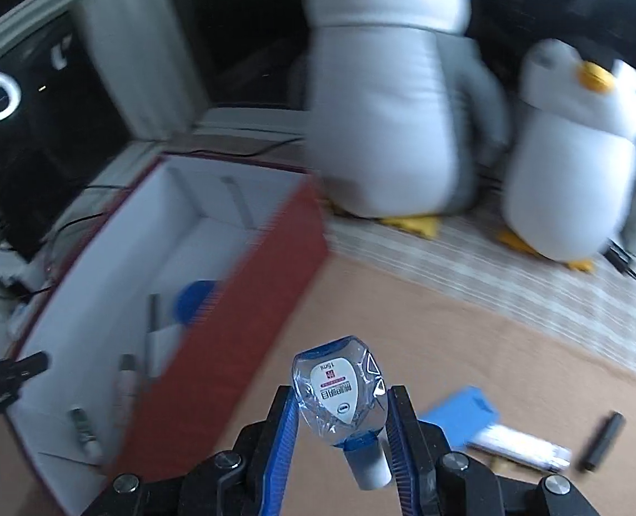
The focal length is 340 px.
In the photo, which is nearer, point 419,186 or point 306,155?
point 419,186

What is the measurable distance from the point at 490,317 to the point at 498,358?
38mm

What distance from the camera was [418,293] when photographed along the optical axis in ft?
0.95

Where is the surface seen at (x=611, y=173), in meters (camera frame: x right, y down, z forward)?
(0.226, -0.078, 0.191)

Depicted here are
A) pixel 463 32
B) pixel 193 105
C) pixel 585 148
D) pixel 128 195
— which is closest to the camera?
pixel 585 148

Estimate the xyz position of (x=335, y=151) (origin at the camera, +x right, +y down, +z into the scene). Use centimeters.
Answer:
(1.4, -9.7, 30.1)

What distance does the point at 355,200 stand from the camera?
0.33m

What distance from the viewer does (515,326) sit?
0.830 feet

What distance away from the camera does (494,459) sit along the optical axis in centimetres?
19.2

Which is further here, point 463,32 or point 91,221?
point 91,221

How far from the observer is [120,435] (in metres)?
0.26

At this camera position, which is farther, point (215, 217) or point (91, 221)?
point (91, 221)

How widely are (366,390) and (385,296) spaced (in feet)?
0.64

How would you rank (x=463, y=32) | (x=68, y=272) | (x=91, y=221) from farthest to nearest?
1. (x=91, y=221)
2. (x=68, y=272)
3. (x=463, y=32)

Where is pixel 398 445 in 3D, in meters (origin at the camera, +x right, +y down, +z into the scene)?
(0.022, 0.051, 0.081)

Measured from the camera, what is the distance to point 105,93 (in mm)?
470

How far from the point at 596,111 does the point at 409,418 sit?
248 mm

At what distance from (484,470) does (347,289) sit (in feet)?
0.81

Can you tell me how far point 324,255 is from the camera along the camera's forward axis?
0.32 metres

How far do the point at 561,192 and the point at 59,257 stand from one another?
638 mm

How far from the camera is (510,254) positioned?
0.983 ft

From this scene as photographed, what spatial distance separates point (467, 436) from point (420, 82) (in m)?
0.26

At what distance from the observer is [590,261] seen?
10.66 inches
